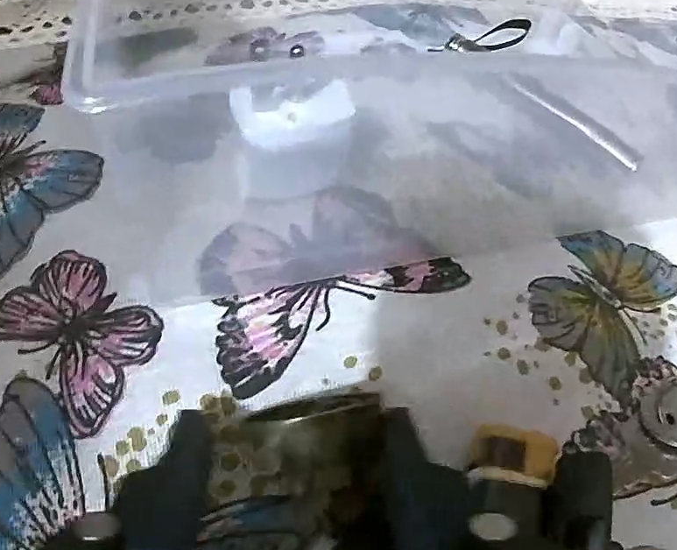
Operator: Taking 6 centimetres as the threshold, is the metal key at pixel (676, 417) beyond it from the camera? Return a boolean.
Robot: True
Operator: What is the depth value of the surface at (533, 151), in centimetres?
Robot: That's 13.9 centimetres.
Operator: what depth is the butterfly cloth at pixel (15, 283) at
Answer in centimetres.
Robot: That's 14.1 centimetres.
Operator: I need to know if the surface at (343, 151) is closer than 30 centimetres to the camera. Return a boolean.
Robot: True
Operator: Camera-to-surface at (635, 263) range, in centimetres?
Robot: The surface at (635, 263) sits about 17.9 centimetres away.
